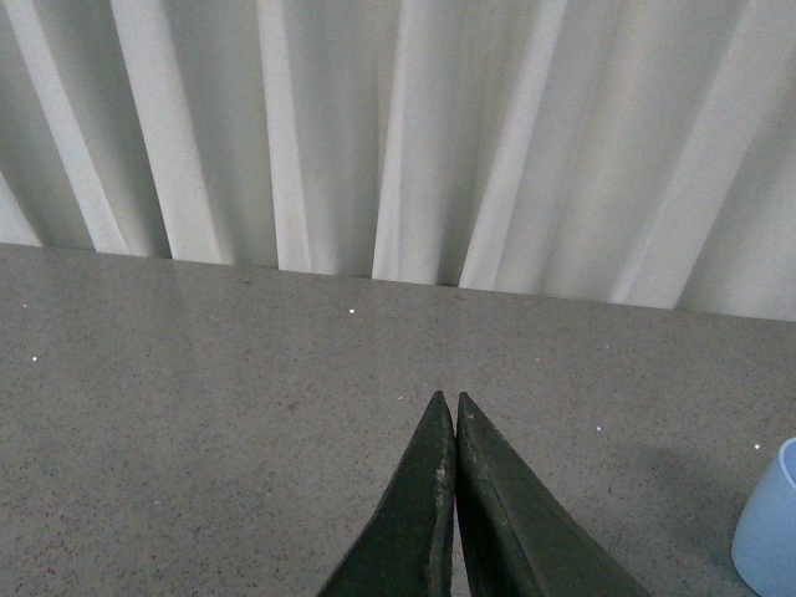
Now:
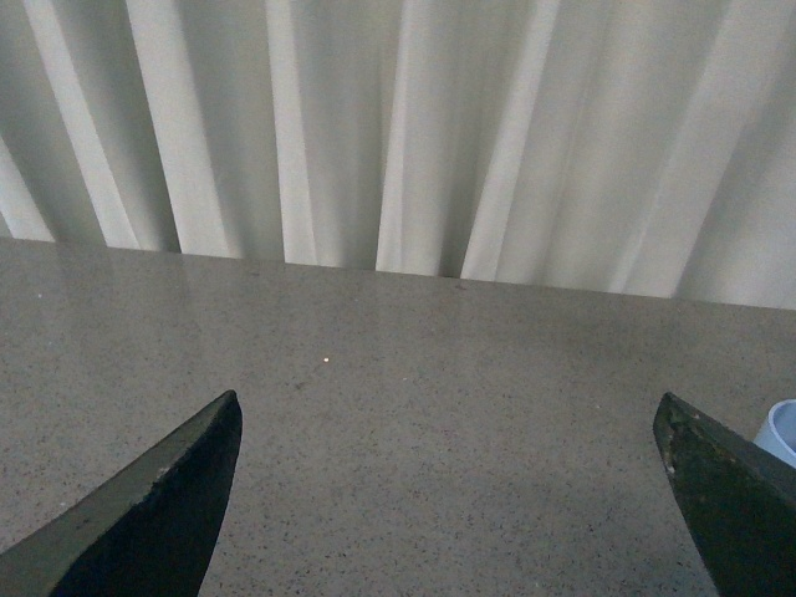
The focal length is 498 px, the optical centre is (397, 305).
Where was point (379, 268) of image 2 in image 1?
[376, 276]
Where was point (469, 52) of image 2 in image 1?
[469, 57]
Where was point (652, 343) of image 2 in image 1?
[654, 359]
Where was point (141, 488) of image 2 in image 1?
on the gripper
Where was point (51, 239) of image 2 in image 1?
[38, 244]
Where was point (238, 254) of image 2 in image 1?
[230, 260]
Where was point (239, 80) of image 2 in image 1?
[229, 82]
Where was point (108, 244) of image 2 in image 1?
[97, 249]
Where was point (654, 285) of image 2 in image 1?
[657, 296]
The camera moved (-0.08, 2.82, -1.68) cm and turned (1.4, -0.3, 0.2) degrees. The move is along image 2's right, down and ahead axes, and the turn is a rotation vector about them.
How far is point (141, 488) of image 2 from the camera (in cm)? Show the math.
In image 1: it moves with the camera, so can't triangulate
Depth ≈ 7.0 cm
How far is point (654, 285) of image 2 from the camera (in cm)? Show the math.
In image 1: (657, 296)
Lens distortion: small
With the camera's turn undone = (657, 296) rotated by (-1.4, 0.3, -0.2) degrees = (660, 307)
Disparity in y = 307 - 285 = 22 px
Pixels from centre = 307 - 305 = 2 px
Depth = (focal length * move down - pixels from centre * move ahead) / disparity = (498 * 2.82 - 2 * (-1.68)) / 22 = (1404.36 - (-3.36)) / 22 = 1407.72 / 22 = 64.0 cm
